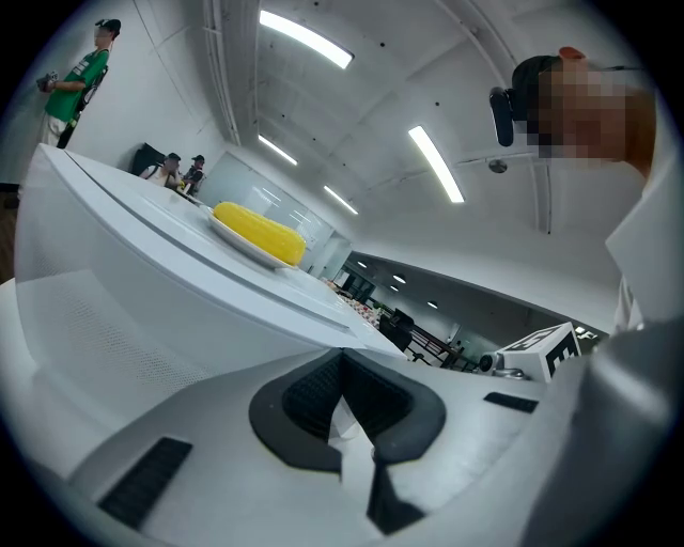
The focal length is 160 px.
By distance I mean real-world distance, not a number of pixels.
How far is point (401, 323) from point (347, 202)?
12.102ft

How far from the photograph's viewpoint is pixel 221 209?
0.19 metres

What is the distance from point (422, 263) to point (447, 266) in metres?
0.57

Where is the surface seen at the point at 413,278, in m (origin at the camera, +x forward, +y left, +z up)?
(5.749, -2.738, -0.332)

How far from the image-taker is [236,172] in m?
3.94

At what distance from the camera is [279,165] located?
14.499 ft

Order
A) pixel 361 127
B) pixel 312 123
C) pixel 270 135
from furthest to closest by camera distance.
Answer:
pixel 270 135
pixel 312 123
pixel 361 127

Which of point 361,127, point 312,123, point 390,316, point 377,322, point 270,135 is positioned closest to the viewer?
point 390,316

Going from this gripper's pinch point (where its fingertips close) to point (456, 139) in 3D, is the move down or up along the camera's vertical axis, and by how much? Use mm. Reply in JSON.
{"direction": "up", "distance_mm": 2009}

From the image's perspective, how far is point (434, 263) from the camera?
10.346ft

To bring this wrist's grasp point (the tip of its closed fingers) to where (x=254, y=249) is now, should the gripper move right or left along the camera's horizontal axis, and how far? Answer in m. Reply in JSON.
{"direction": "left", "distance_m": 0.102}

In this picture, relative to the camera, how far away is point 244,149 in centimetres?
387.2

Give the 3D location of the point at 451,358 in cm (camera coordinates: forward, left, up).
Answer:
(218.6, -186.5, -149.7)

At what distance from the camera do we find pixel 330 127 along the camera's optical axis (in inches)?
117.11

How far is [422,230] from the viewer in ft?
12.11

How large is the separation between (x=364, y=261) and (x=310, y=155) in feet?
12.77

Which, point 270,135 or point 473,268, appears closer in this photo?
point 473,268

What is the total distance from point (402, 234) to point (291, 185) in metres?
3.71

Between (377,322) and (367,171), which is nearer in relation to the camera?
(377,322)

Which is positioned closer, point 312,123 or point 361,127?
point 361,127

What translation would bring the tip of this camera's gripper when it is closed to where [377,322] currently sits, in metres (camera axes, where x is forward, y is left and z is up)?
(2.088, -0.526, -0.698)

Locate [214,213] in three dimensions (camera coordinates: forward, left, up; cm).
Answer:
(18.9, 18.0, 8.1)

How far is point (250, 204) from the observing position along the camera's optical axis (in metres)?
4.29

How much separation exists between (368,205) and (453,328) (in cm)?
684.8

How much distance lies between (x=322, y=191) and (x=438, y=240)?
3.85 m

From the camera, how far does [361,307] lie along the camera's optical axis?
278.9 cm

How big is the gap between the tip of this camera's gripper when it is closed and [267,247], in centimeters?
15.4
